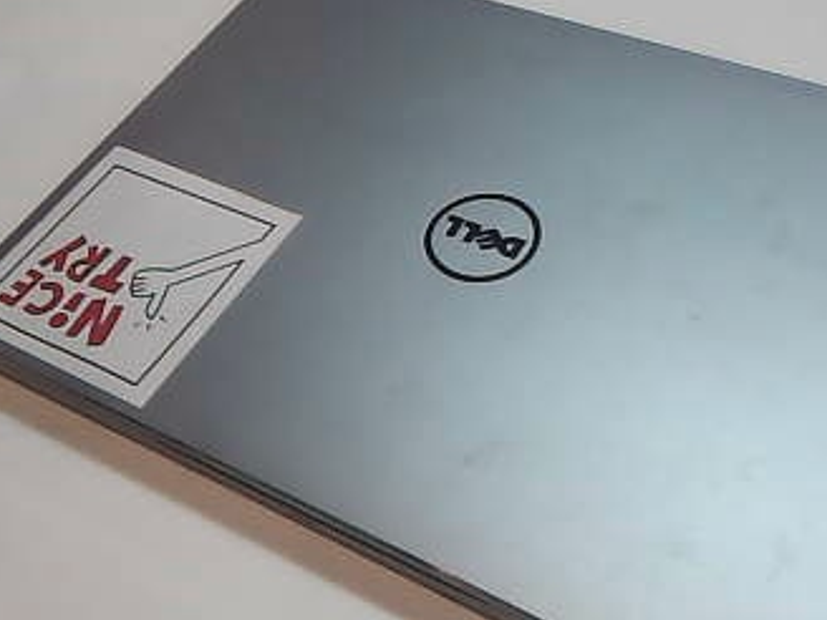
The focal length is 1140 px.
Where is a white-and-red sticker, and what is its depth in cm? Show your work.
Pixel: (117, 283)
Edge pixels: (46, 361), (201, 178)
Apparent span = √((201 − 46)² + (361 − 178)²) = 240 px
True span ≈ 8.9 cm
Depth = focal length × true span / apparent span = 1140 × 8.9 / 240 = 42.3 cm
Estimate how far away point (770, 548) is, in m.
0.314
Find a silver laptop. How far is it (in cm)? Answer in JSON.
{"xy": [598, 326], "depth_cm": 36.5}
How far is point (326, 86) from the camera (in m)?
0.451
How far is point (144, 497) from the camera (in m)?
0.371
